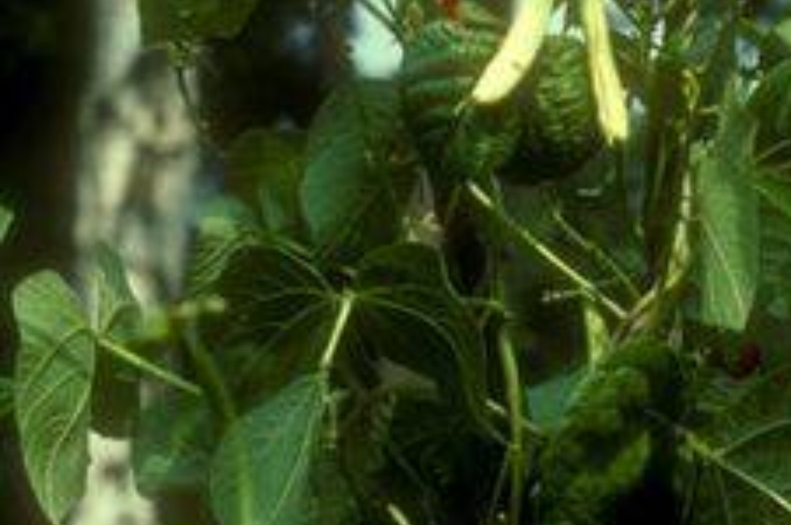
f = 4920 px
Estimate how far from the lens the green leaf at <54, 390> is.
2.53 m
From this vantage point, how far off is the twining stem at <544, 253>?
2.48 m
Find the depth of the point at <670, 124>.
2.50 m
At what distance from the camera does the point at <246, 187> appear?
2.75 m
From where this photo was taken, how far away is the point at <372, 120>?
2.49 m
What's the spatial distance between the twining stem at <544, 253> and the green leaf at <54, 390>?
0.27 m
